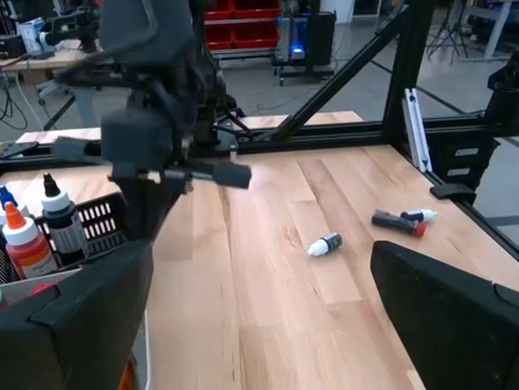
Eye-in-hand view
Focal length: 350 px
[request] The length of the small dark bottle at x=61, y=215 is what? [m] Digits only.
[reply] 0.099
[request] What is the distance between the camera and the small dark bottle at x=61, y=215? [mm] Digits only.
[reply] 366
